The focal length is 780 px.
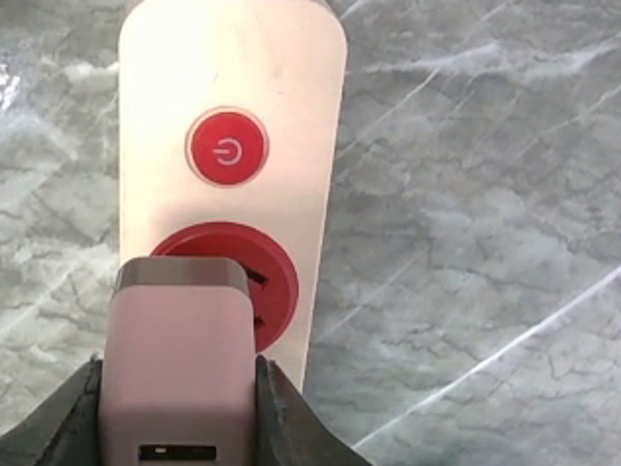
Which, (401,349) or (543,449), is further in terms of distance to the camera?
(543,449)

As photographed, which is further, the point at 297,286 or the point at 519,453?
the point at 519,453

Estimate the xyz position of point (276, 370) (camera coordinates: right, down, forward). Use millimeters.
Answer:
(-6, 24, 137)

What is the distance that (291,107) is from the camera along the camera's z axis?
16.0cm

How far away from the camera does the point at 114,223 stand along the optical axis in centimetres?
19.7

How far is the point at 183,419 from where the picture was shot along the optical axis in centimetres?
11.8

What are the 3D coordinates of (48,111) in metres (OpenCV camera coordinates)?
(-0.063, -0.029, 0.182)

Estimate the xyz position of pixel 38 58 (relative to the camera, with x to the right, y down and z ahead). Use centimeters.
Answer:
(-6.3, -4.1, 17.7)

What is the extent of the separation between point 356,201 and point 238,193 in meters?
0.046

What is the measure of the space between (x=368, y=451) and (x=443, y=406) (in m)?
0.027

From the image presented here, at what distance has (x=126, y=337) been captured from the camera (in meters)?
0.130

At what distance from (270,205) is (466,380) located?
3.89 inches

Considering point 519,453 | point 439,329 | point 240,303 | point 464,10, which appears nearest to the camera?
point 240,303

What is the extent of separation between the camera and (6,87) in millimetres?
178

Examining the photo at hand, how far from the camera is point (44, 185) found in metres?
0.190

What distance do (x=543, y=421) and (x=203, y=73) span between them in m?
0.157

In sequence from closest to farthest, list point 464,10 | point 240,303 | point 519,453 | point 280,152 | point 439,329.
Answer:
point 240,303 < point 280,152 < point 464,10 < point 439,329 < point 519,453

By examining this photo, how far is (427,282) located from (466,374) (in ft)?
0.116

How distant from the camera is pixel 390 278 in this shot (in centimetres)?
21.6

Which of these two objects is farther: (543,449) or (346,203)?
(543,449)

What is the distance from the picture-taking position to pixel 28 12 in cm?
17.2

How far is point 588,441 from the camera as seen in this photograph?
9.88 inches

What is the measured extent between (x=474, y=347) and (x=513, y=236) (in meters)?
0.035
